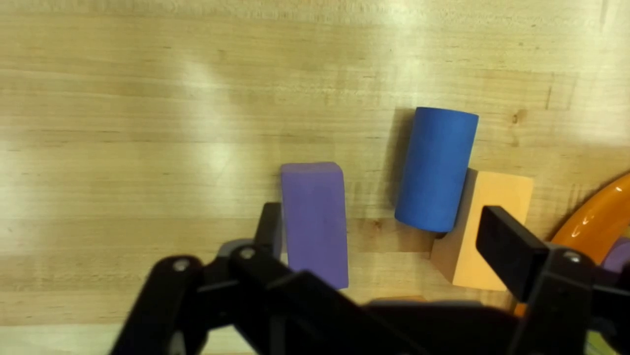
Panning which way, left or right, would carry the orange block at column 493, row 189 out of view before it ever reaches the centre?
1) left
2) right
1
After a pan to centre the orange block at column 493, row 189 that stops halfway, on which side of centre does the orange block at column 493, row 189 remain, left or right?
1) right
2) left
1
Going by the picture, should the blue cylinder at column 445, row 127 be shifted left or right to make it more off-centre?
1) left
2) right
2
